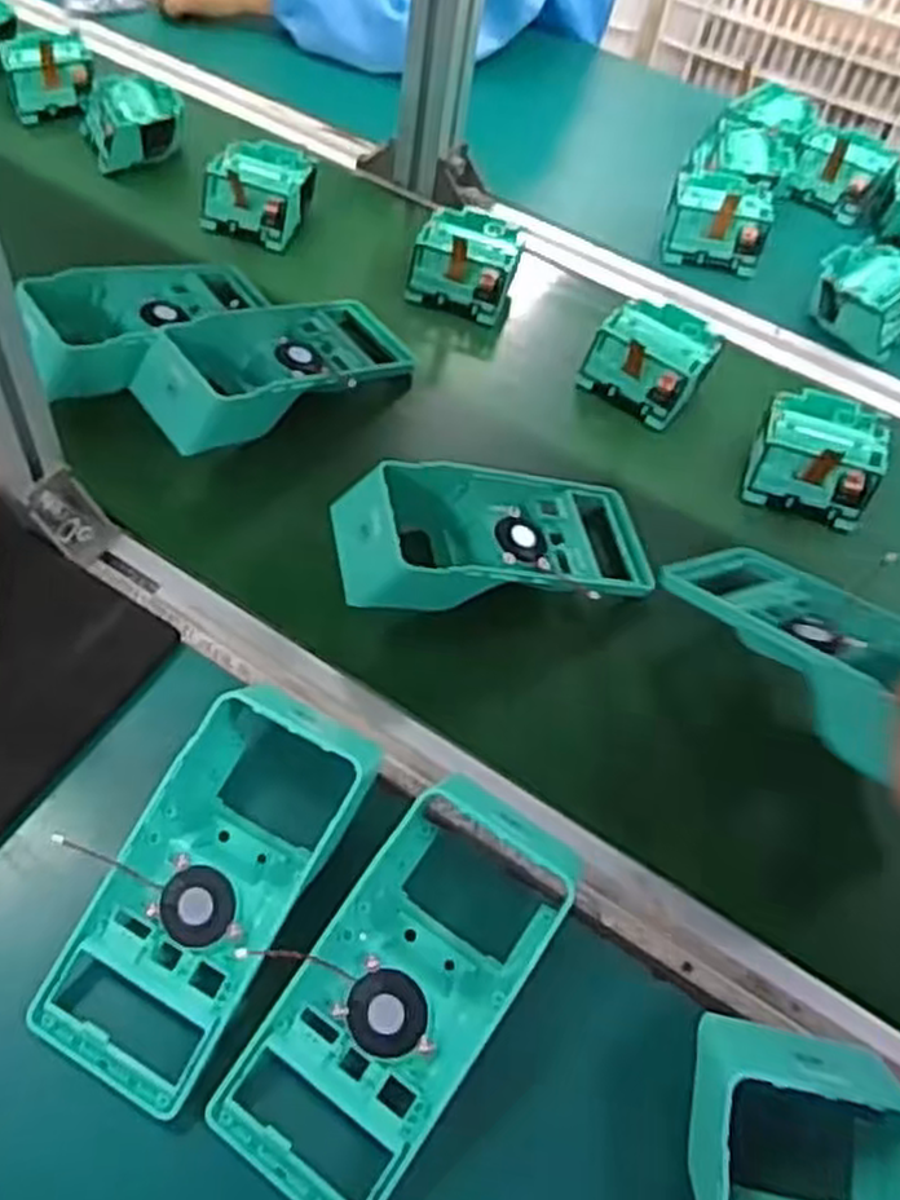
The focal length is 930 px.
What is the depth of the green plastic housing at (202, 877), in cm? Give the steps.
Edges: (307, 706), (89, 1075)
Real span: about 19.7 cm
Apparent span = sqrt((307 - 89)^2 + (1075 - 706)^2) = 429 px
Depth = focal length * real span / apparent span = 930 * 19.7 / 429 = 42.7 cm
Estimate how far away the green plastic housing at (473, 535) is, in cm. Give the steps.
Edges: (332, 535), (638, 535)
Real span: about 18.4 cm
Apparent span = 638 - 332 = 306 px
Depth = focal length * real span / apparent span = 930 * 18.4 / 306 = 55.9 cm
